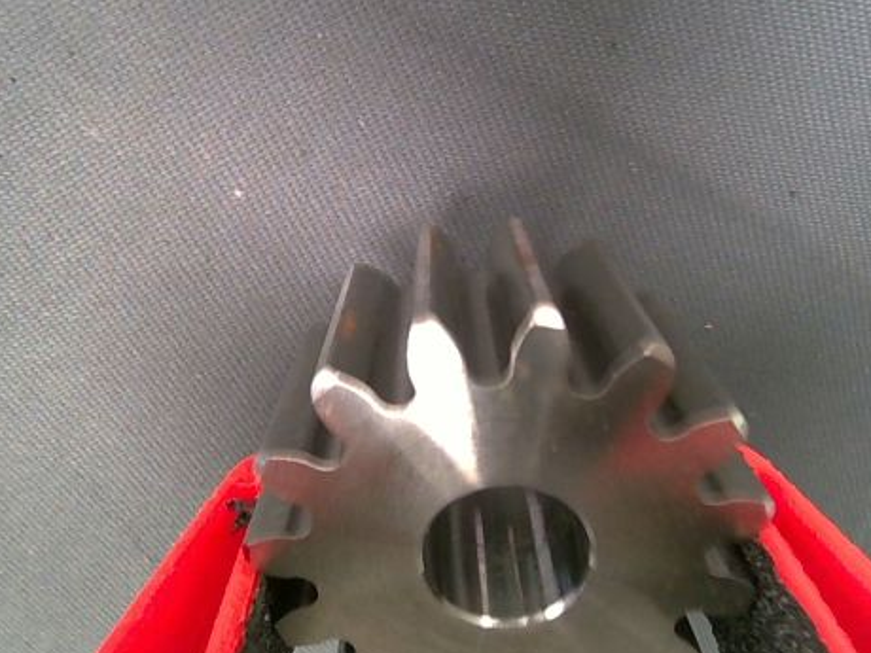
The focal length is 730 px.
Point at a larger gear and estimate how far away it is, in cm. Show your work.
Location: (457, 470)
Endpoints: (323, 641), (667, 344)
Size in pixels = √((667 - 323)² + (641 - 344)²) = 454 px
Real size ≈ 4.4 cm
Depth = focal length · real size / size in pixels = 730 · 4.4 / 454 = 7.1 cm
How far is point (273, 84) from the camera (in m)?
0.100
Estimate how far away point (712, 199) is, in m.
0.115
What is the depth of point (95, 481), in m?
0.123
